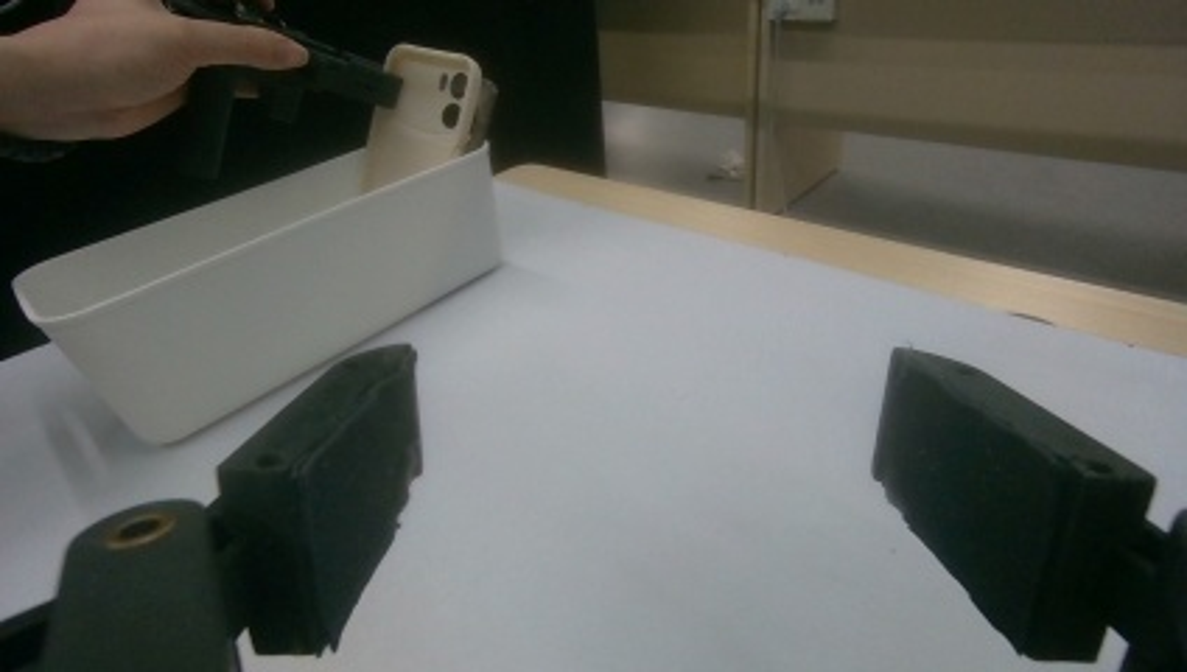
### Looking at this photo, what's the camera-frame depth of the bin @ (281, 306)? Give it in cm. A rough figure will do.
~35 centimetres.

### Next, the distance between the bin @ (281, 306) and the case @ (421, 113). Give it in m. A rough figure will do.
~0.18 metres.

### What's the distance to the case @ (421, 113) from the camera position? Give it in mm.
~438 millimetres.

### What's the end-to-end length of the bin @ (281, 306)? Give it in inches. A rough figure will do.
~10 inches.

